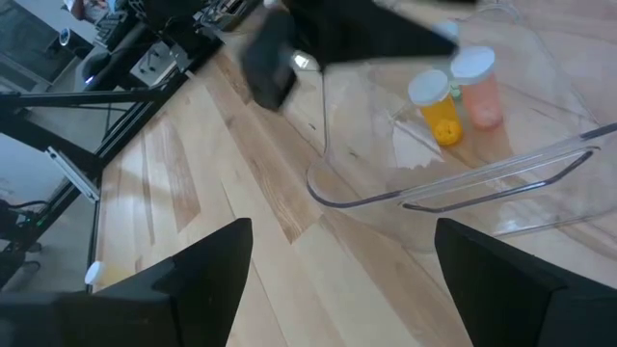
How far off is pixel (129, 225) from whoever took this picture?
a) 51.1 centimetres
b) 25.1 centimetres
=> a
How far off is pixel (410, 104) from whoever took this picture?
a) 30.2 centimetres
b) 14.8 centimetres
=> a
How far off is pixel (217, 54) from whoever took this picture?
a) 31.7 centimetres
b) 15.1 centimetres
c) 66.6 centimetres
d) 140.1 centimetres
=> c
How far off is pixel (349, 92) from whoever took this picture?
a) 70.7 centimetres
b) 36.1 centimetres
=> b
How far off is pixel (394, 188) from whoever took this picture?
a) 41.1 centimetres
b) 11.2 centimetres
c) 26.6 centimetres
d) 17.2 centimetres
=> c
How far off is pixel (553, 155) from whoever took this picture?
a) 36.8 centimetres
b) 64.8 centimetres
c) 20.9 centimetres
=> c
